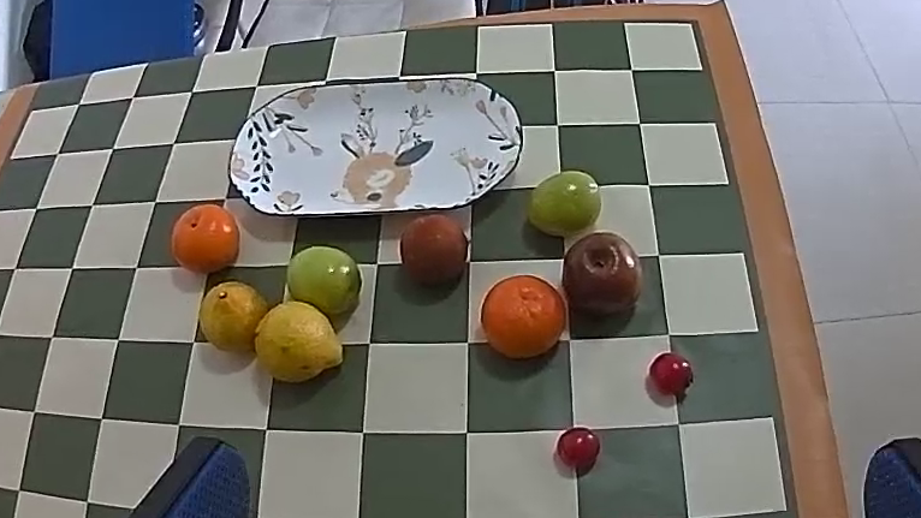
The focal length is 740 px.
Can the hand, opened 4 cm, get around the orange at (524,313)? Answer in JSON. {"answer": false}
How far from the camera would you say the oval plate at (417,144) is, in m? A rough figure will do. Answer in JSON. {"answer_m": 0.68}
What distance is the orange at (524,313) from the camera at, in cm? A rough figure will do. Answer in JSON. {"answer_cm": 54}
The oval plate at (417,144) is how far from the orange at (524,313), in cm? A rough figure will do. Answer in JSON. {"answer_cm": 22}
